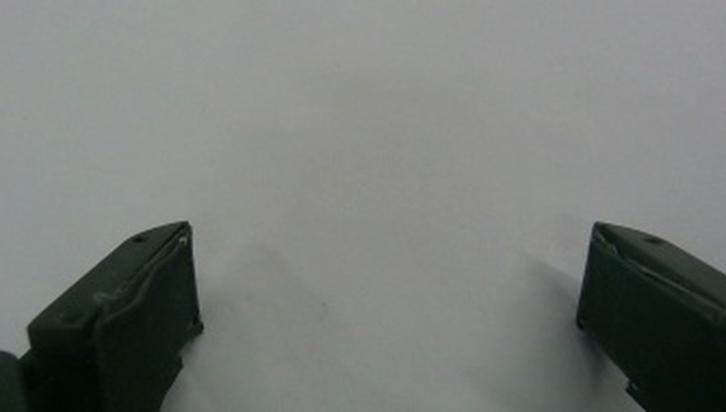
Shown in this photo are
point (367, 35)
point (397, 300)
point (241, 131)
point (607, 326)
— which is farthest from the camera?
point (367, 35)

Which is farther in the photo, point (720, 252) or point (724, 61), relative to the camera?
point (724, 61)

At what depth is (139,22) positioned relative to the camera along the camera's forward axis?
0.478ft

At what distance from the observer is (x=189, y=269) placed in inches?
3.27

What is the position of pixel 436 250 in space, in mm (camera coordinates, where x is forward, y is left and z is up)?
(110, -17, -10)

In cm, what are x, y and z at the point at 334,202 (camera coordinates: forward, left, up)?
(11.5, 0.7, 0.1)

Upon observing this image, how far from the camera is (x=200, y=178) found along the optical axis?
0.385ft

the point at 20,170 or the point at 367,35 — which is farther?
the point at 367,35

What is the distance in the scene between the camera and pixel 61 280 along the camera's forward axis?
0.336 feet

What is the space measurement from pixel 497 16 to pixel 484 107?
0.129 feet

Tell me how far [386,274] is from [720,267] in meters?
0.077

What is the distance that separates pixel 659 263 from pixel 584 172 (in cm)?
5.5

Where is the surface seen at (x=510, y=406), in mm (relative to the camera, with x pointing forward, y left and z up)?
(93, -29, -40)

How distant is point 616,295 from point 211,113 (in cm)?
10.5

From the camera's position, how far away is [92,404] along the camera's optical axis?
56 mm

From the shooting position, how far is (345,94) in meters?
0.133

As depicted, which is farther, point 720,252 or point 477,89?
point 477,89

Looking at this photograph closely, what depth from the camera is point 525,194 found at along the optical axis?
11.9 centimetres

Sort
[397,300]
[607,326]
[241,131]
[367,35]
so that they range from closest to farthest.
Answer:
1. [607,326]
2. [397,300]
3. [241,131]
4. [367,35]

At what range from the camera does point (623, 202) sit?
11.8 centimetres

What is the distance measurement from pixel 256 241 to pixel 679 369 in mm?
83

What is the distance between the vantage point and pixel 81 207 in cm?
11.2

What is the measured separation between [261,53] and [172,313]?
0.090 m
